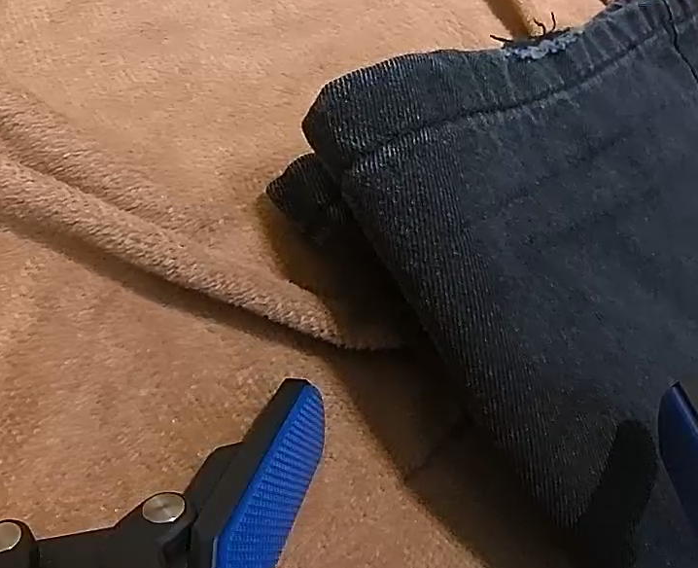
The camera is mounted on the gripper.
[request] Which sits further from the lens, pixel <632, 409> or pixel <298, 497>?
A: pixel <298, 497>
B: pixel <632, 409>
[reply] B: pixel <632, 409>
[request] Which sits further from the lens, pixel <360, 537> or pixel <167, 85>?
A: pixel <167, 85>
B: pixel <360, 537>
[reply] A: pixel <167, 85>
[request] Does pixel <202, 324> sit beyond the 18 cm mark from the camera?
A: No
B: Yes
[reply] A: No
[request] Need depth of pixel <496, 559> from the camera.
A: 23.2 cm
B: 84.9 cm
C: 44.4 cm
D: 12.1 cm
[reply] D: 12.1 cm
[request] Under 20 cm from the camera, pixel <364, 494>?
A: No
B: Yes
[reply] B: Yes
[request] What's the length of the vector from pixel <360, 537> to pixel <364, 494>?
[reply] 0.9 cm
